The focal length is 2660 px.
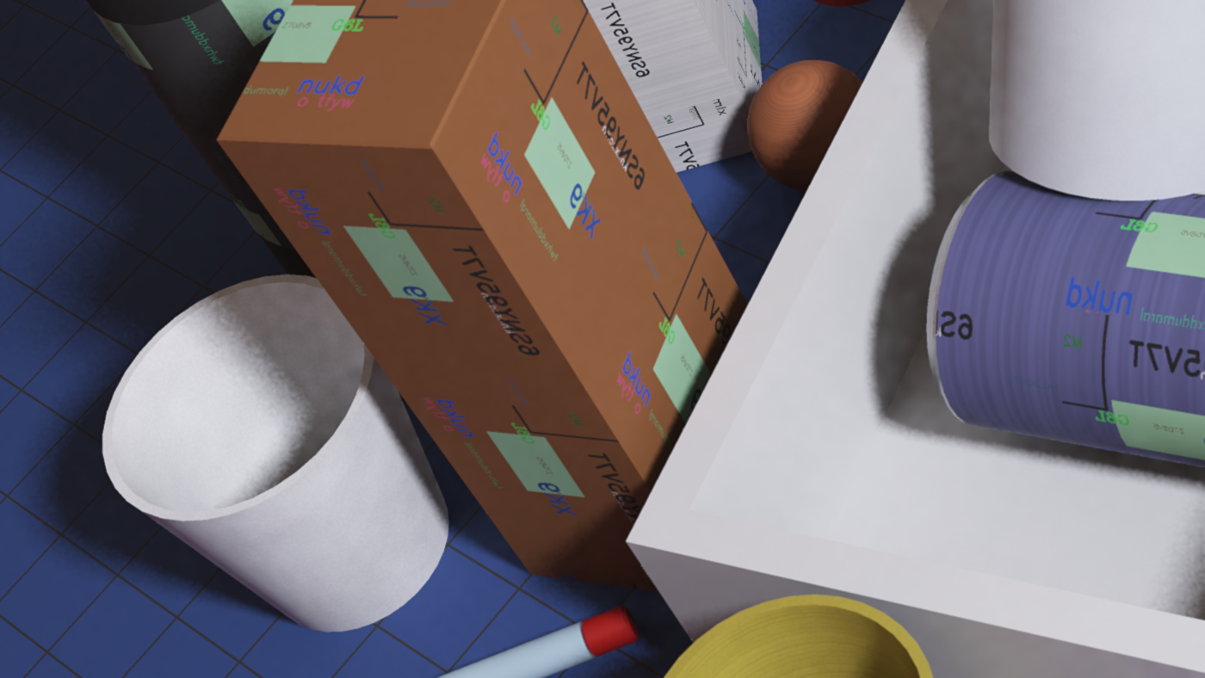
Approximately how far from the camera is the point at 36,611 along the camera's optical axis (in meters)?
0.892

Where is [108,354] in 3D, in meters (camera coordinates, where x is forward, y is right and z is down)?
(0.957, -0.178, 0.006)

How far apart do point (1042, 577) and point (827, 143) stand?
16.9cm

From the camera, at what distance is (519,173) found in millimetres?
675

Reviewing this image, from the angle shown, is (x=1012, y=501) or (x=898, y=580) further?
(x=1012, y=501)

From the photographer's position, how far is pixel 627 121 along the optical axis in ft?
2.364

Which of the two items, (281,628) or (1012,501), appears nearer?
(1012,501)

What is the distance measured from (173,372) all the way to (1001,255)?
0.265 metres

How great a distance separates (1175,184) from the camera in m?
0.723

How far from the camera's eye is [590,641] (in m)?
0.785

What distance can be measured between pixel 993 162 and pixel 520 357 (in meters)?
0.205

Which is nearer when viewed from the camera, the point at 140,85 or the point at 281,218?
the point at 281,218

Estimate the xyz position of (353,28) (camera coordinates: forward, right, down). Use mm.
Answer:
(678, -64, -79)

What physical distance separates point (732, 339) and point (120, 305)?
1.013ft

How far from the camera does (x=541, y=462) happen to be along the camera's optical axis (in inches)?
29.75

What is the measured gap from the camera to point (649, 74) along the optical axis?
86.9cm

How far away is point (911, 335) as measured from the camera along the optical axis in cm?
81.1

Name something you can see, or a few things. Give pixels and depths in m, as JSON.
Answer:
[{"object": "ball", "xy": [800, 119], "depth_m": 0.843}]
